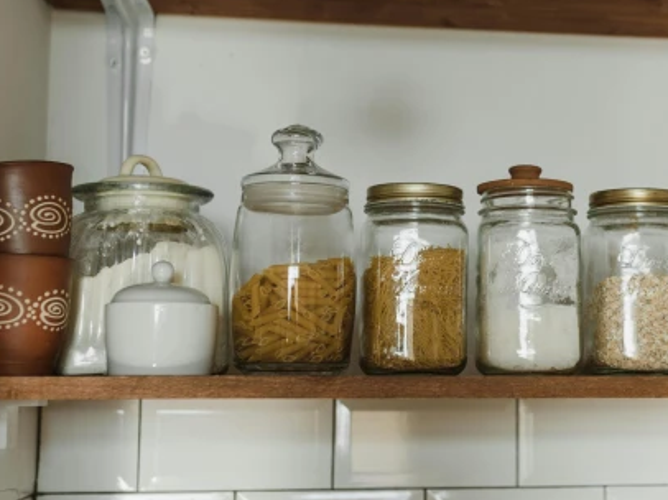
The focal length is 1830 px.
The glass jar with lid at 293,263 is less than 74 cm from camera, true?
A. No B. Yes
A
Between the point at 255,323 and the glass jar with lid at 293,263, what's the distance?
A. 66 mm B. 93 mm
A
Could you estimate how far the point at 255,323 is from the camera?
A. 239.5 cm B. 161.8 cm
B
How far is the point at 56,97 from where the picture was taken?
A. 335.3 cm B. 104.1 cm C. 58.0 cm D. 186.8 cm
D
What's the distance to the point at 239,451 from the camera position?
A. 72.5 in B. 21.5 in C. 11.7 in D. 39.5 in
A
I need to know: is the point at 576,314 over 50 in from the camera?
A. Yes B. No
A
